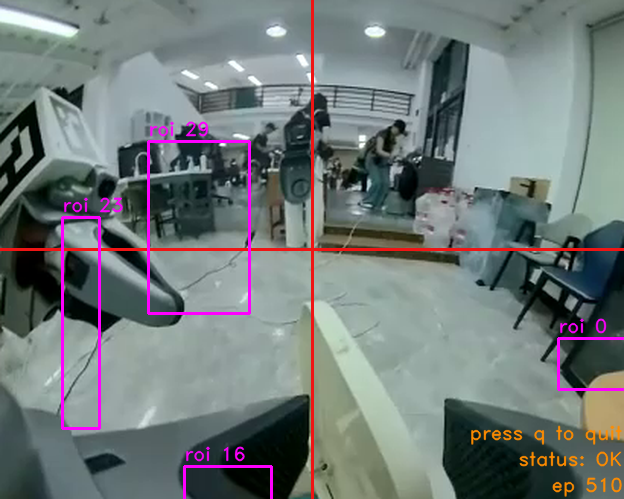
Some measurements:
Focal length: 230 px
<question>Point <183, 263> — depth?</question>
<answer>Approx. 2.04 m</answer>
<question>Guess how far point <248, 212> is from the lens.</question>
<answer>Approx. 3.06 m</answer>
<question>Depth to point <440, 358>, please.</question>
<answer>Approx. 0.84 m</answer>
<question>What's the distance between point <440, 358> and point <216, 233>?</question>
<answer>Approx. 2.89 m</answer>
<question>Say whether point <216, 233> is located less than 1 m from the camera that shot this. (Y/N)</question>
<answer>N</answer>
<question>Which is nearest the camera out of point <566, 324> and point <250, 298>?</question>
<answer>Point <566, 324></answer>
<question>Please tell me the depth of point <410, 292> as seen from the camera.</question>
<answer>Approx. 1.47 m</answer>
